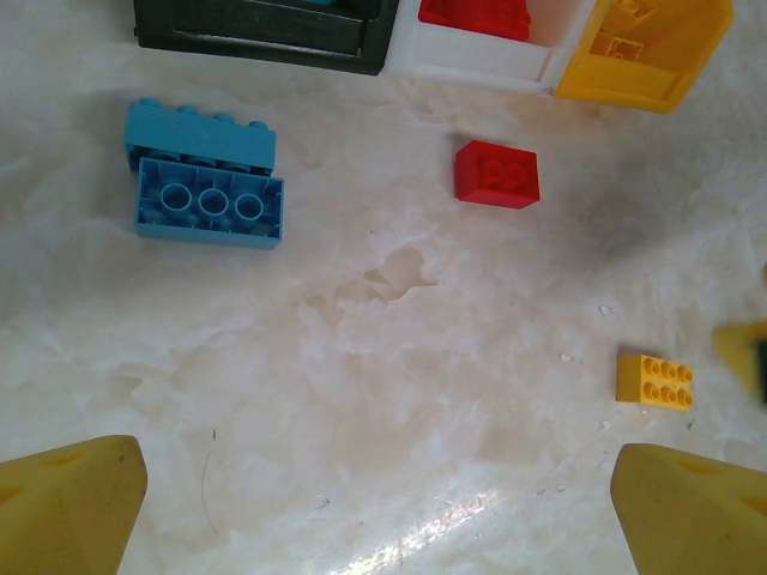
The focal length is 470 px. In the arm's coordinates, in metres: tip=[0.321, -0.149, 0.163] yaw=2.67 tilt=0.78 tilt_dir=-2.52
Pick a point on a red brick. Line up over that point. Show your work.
Red brick: at (497, 174)
Where the gripper would land: (251, 423)
Gap right in the picture ≈ 0.132 m
Gap up in the picture ≈ 0.144 m
Picture right, in the arm's axes = (cos(yaw), sin(yaw)) = (cos(2.67), sin(2.67)) = (-0.891, 0.454)
Picture up, in the arm's axes = (-sin(yaw), cos(yaw)) = (-0.454, -0.891)
Move = gap right · picture right + gap up · picture up = 0.132 · (-0.891, 0.454) + 0.144 · (-0.454, -0.891) = (-0.183, -0.068) m
Target = tip + move = (0.321, -0.149) + (-0.183, -0.068) = (0.138, -0.217) m
Distance to move = √((-0.183)² + (-0.068)²) = 0.195 m
Lined up to begin with (within 0.02 m)? 0.195 ≥ 0.02, so no
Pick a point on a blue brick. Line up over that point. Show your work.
Blue brick: at (205, 174)
Where the gripper would land: (251, 423)
Gap right in the picture ≈ -0.032 m
Gap up in the picture ≈ 0.112 m
Picture right, in the arm's axes = (cos(yaw), sin(yaw)) = (cos(2.67), sin(2.67)) = (-0.891, 0.454)
Picture up, in the arm's axes = (-sin(yaw), cos(yaw)) = (-0.454, -0.891)
Move = gap right · picture right + gap up · picture up = -0.032 · (-0.891, 0.454) + 0.112 · (-0.454, -0.891) = (-0.022, -0.114) m
Target = tip + move = (0.321, -0.149) + (-0.022, -0.114) = (0.299, -0.263) m
Distance to move = √((-0.022)² + (-0.114)²) = 0.116 m
Lined up to begin with (within 0.02 m)? 0.116 ≥ 0.02, so no
